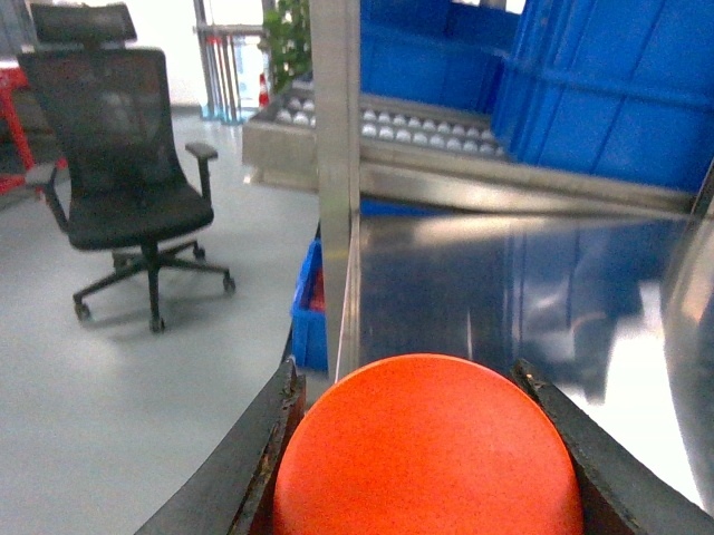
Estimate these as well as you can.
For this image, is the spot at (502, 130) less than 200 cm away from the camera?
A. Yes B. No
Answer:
A.
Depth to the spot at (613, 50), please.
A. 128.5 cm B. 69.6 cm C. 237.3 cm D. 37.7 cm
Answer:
B.
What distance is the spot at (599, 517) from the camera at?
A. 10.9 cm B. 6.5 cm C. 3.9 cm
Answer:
B.
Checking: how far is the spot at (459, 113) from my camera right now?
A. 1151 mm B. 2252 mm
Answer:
A.
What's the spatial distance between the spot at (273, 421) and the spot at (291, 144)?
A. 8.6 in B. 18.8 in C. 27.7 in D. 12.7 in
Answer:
C.
